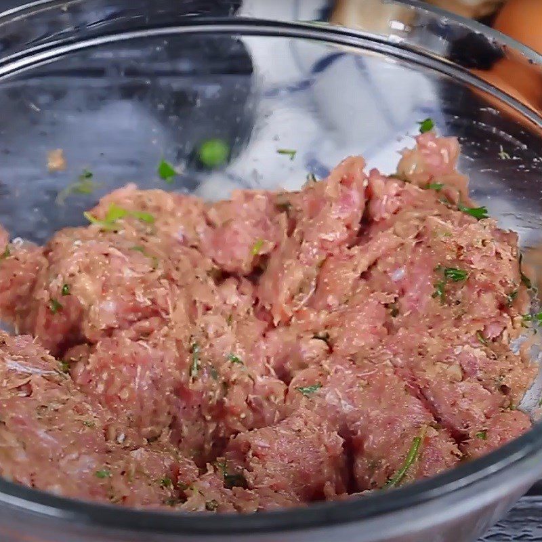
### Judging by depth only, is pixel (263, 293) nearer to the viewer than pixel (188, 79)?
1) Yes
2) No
1

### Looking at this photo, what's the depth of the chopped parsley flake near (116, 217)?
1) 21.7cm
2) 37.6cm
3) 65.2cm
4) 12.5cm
2

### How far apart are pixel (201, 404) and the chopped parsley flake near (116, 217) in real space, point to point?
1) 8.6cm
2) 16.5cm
1

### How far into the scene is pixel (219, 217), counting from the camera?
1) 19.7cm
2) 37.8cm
2

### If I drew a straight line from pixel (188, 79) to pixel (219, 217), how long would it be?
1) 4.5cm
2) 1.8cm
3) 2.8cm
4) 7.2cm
4

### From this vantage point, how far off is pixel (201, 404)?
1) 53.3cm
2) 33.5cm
2

